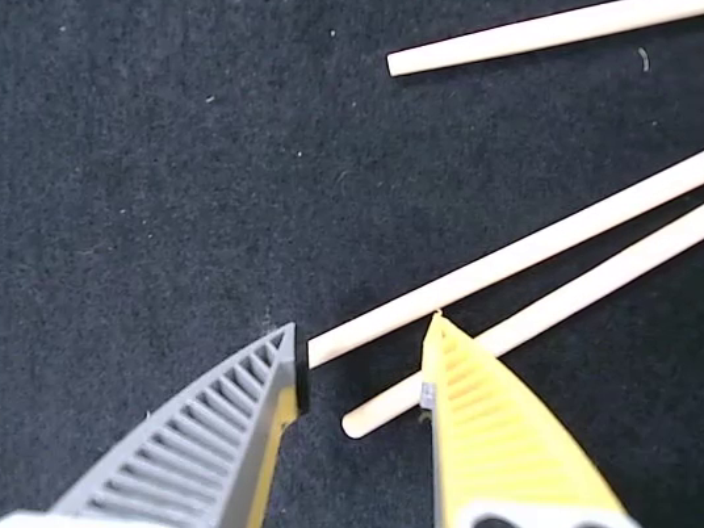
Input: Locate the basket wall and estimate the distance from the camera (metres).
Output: Can't see any basket wall.
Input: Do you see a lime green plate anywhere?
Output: No.
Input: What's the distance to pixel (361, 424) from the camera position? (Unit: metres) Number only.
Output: 0.132
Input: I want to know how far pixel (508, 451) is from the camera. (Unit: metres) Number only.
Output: 0.090
